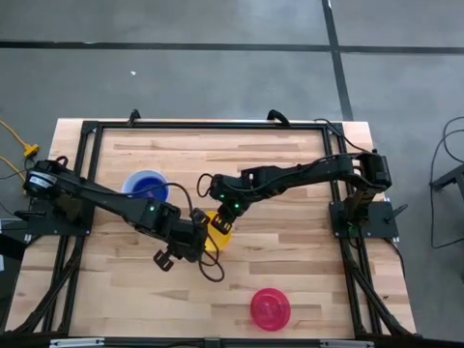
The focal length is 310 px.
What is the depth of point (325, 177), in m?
0.690
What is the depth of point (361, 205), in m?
0.852
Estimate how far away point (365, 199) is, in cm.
81.0
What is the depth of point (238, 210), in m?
0.864
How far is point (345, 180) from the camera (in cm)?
68.9
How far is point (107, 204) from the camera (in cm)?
64.4
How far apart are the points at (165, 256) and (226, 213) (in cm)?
20.7
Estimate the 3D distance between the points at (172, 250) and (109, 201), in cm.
24.3
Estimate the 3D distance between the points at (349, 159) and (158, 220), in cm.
44.1
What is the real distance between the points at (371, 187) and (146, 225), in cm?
49.7
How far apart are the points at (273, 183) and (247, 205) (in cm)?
13.2
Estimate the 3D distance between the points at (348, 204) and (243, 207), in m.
0.327
